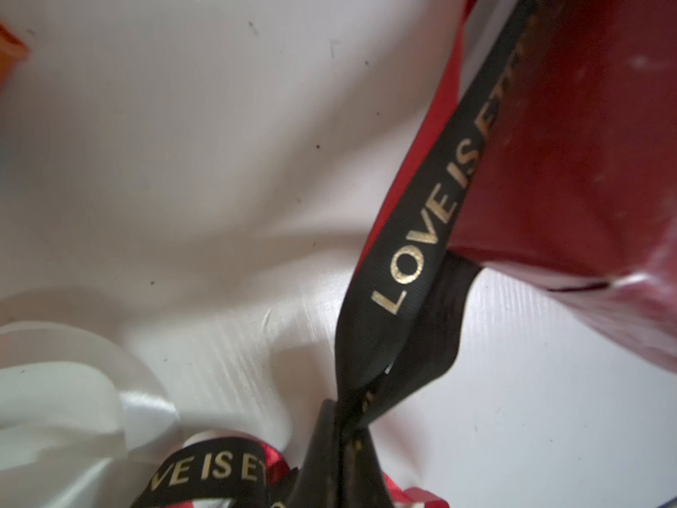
Along the viewing direction, how far away is pixel column 120, row 351 in mm? Digits only.
117

nearer the camera? pixel column 144, row 249 or pixel column 521, row 479
pixel column 144, row 249

Quick one: depth of pixel column 110, row 398 in mm? Digits only.
121

